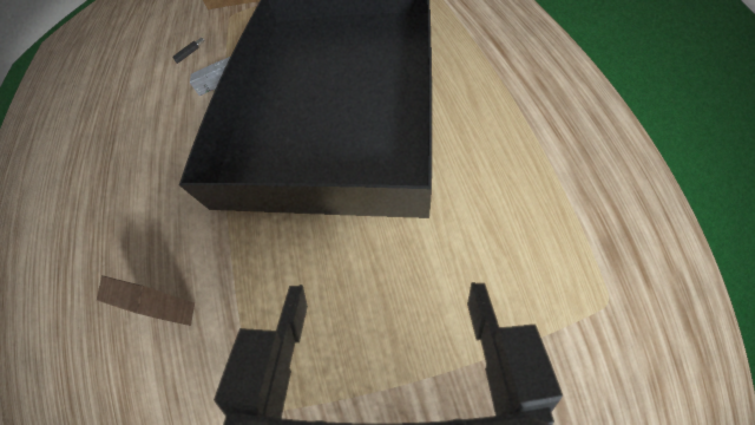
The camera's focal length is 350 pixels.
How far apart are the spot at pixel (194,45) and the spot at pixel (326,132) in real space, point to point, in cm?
29
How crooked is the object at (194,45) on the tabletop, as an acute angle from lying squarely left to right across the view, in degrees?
40
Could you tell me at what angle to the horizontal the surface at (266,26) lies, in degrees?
90
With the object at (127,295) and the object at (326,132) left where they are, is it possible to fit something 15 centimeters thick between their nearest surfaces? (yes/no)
no
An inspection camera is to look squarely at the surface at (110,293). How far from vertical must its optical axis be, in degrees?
0
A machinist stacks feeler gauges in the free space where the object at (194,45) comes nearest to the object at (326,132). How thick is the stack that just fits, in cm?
11
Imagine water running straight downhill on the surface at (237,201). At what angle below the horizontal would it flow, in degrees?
90
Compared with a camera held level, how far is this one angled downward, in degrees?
66
